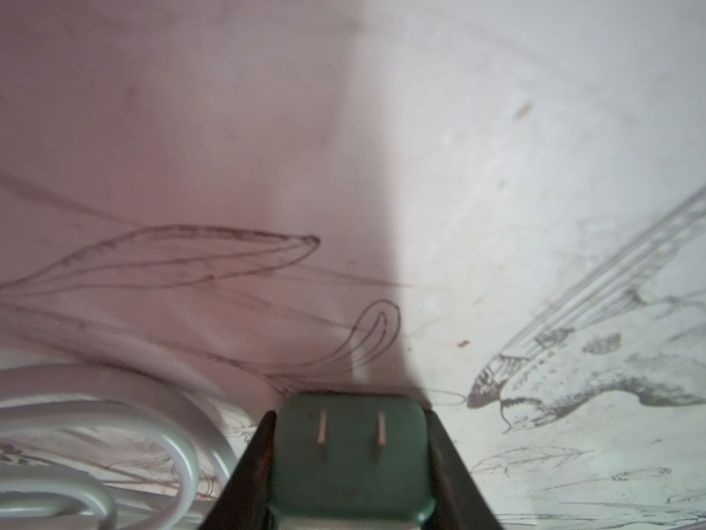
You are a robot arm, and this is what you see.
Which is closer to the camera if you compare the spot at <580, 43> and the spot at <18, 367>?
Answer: the spot at <580, 43>
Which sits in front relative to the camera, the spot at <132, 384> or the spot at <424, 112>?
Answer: the spot at <424, 112>
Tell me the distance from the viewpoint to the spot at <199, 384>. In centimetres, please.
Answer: 8.7cm
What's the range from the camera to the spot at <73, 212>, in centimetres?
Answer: 4.8cm
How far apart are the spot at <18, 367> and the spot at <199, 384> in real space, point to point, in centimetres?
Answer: 4.7cm
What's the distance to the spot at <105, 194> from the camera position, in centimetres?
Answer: 4.6cm
